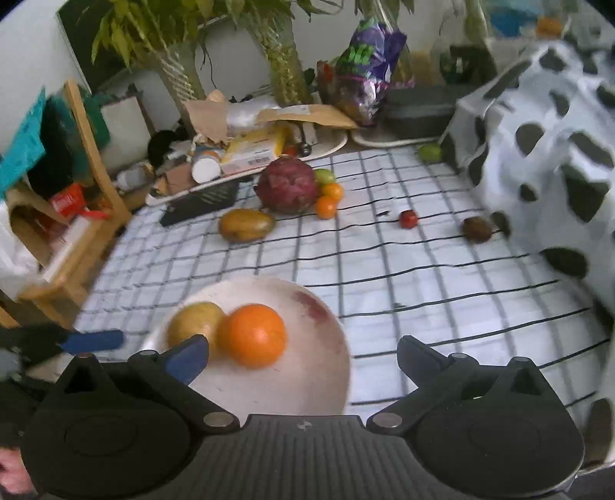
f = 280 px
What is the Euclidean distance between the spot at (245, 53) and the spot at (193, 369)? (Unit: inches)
45.6

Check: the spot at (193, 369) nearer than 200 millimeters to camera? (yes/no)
Yes

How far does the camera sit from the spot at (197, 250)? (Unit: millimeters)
386

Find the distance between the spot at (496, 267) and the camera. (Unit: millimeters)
236

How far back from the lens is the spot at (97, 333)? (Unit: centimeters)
19.3

